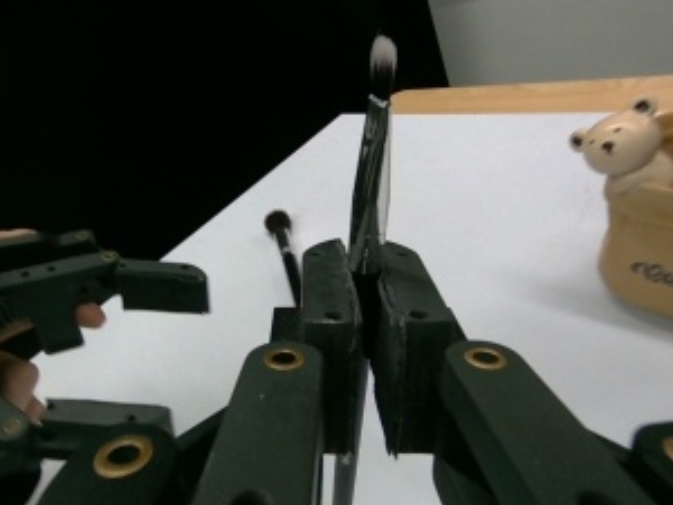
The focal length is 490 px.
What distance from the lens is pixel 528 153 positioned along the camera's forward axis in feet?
1.29

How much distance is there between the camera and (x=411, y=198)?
41.1cm

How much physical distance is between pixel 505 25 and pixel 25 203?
1388 millimetres

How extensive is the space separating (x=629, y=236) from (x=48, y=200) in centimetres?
112.9

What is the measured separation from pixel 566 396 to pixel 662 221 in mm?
87

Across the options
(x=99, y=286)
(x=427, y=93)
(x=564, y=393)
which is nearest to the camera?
(x=99, y=286)

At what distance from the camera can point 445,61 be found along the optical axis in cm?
169.1

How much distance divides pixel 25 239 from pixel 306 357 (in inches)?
7.48

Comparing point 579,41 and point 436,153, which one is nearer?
point 436,153

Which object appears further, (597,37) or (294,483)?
(597,37)

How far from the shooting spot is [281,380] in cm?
6.7

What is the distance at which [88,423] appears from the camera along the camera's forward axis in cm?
14.7

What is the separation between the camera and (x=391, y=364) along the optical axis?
0.277 feet

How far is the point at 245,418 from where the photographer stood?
0.06 metres

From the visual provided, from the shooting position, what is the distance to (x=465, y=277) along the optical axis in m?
0.31

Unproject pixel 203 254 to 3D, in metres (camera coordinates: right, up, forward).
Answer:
(-0.134, -0.002, 0.484)

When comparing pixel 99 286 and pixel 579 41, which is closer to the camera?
pixel 99 286

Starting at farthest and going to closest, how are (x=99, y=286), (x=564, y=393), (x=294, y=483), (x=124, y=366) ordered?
(x=124, y=366), (x=564, y=393), (x=99, y=286), (x=294, y=483)

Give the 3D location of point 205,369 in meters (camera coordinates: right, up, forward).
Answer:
(-0.094, -0.084, 0.345)

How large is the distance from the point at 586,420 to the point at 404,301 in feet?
0.57

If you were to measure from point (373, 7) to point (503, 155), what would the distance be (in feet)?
4.01

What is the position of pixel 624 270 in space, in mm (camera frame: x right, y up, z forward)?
(135, -8, 233)

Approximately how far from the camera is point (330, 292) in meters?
0.09
